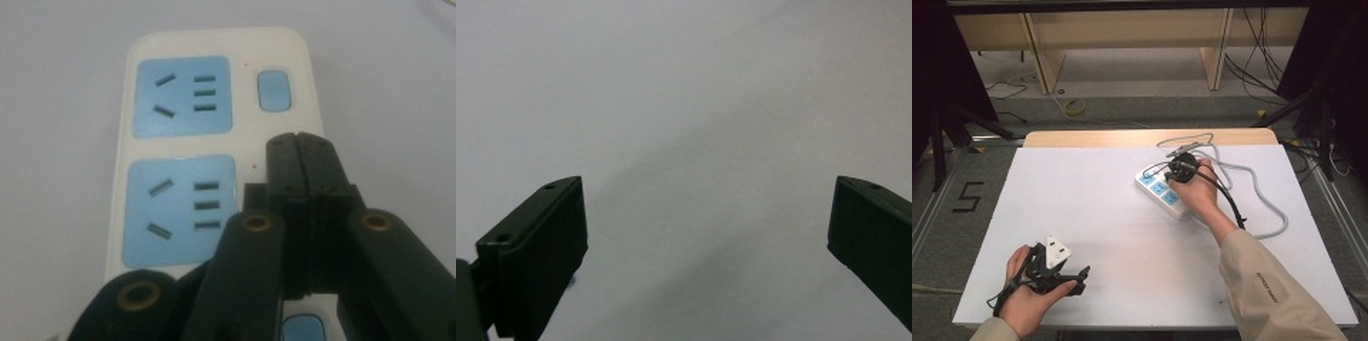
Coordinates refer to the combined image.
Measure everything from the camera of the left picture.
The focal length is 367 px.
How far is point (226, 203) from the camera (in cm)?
11.4
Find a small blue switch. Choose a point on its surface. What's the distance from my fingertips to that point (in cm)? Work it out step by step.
Where the fingertips would meet: pixel (292, 160), depth ≈ 11.2 cm
Small blue switch: pixel (271, 89), depth ≈ 13.5 cm
Forward = object depth − fingertip depth = 13.5 − 11.2 = 2.3 cm
Right of the fingertips ≈ -0.6 cm
Down from the fingertips ≈ -2.5 cm
Distance = √(forward² + right² + down²) = √(2.3² + (-0.6)² + (-2.5)²) = 3.4 cm
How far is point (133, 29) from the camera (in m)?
0.186
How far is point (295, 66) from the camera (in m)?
0.141
